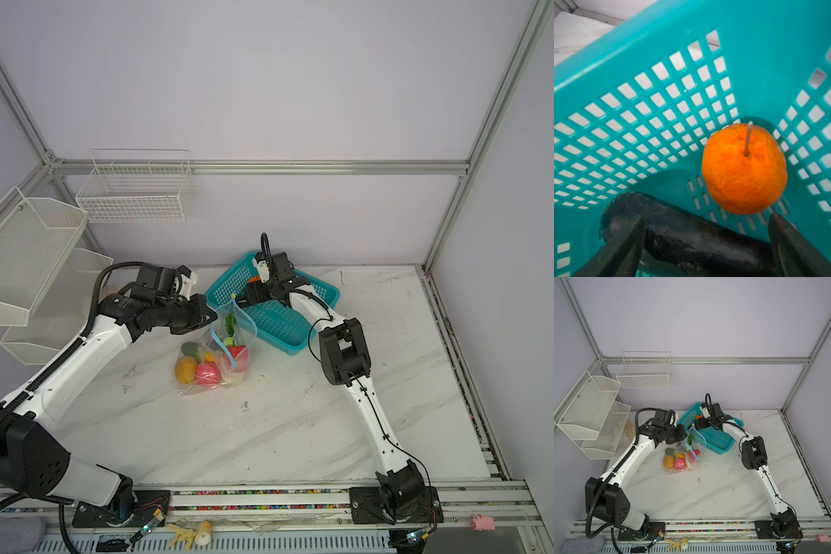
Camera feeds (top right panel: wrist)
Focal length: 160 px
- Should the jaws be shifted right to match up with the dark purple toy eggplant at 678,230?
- no
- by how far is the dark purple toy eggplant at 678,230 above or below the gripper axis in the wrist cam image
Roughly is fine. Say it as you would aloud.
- down nine millimetres
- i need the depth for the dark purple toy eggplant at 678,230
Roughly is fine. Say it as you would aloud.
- ninety-nine millimetres
